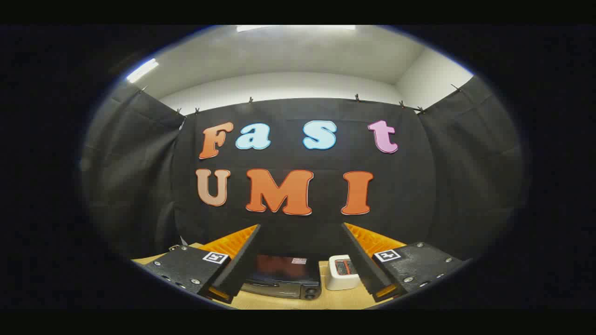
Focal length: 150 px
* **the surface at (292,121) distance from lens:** 81.7 cm
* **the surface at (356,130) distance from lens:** 79.7 cm
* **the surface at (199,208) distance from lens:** 81.9 cm
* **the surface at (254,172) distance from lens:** 78.2 cm
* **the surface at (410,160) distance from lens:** 76.6 cm
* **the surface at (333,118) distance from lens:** 81.8 cm
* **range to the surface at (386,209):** 73.3 cm
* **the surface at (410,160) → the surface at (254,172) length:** 92.7 cm
